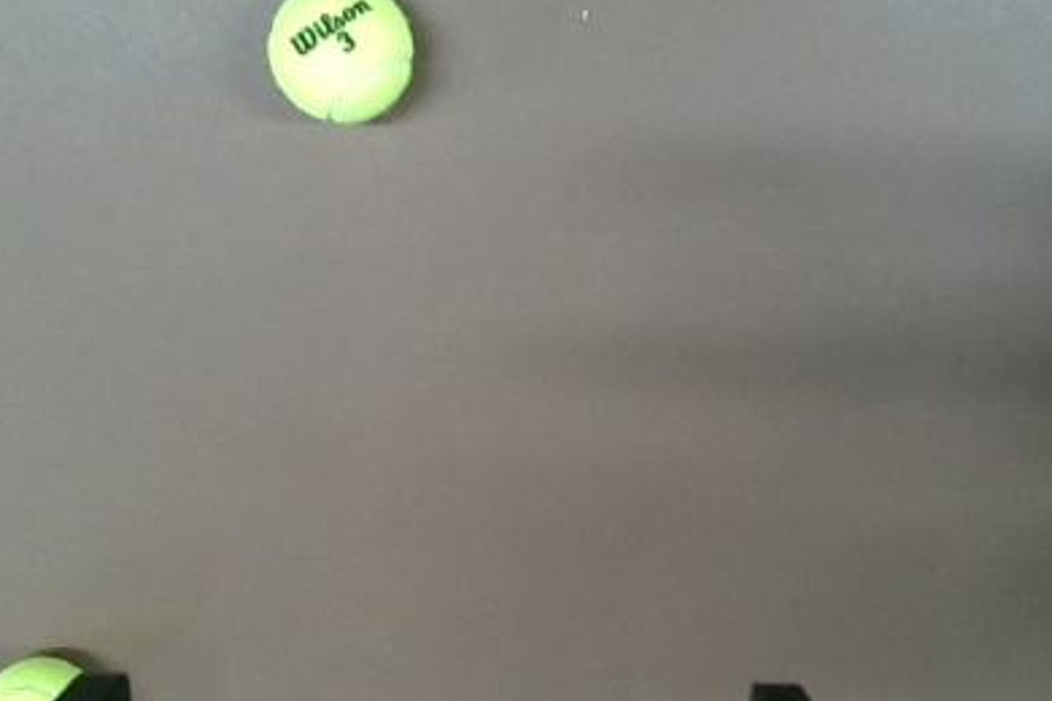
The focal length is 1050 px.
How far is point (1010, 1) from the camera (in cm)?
53.2
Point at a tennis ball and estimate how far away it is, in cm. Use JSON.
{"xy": [341, 49], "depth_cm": 47.8}
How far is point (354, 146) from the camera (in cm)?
54.4
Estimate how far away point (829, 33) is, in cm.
53.4
